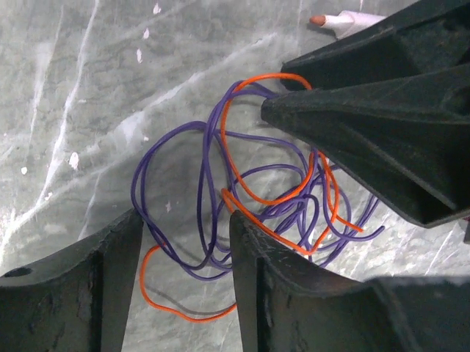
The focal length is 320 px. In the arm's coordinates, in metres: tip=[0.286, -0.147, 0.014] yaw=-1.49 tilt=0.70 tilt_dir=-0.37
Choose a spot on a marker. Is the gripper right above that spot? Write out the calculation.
Marker: at (349, 22)
Spot straight below the gripper: (177, 207)
Error right in the picture: about 0.082 m
Error up in the picture: about 0.089 m
Picture right, in the arm's axes = (cos(yaw), sin(yaw)) = (cos(-1.49), sin(-1.49)) = (0.081, -0.997)
Picture up, in the arm's axes = (-sin(yaw), cos(yaw)) = (0.997, 0.081)
Move = error right * picture right + error up * picture up = 0.082 * (0.081, -0.997) + 0.089 * (0.997, 0.081) = (0.095, -0.075) m
Goal = tip + move = (0.286, -0.147) + (0.095, -0.075) = (0.381, -0.222) m
Length of the move = sqrt(0.095^2 + (-0.075)^2) = 0.121 m
Lined up (within 0.02 m)? 0.121 >= 0.02, so no
